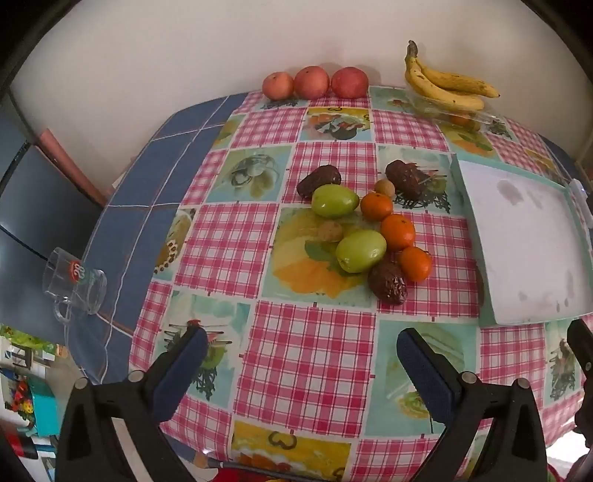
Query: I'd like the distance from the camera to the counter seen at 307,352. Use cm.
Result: ~21 cm
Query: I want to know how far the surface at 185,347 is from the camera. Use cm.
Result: ~8 cm
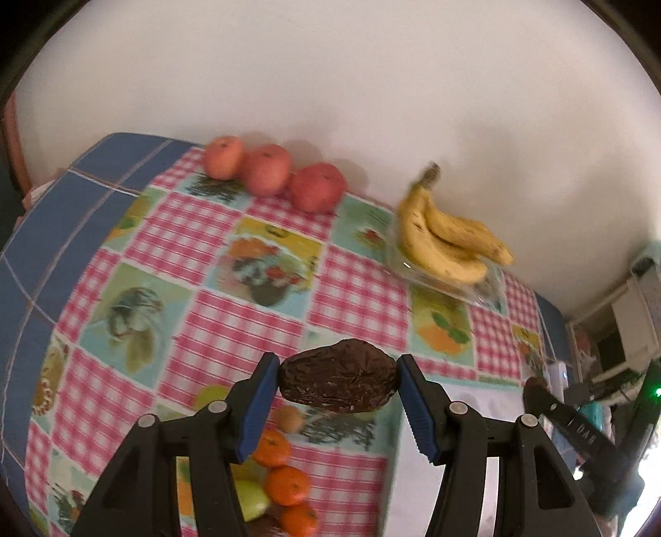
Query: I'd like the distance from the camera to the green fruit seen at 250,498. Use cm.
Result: ~15 cm
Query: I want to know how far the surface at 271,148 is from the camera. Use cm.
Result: ~31 cm
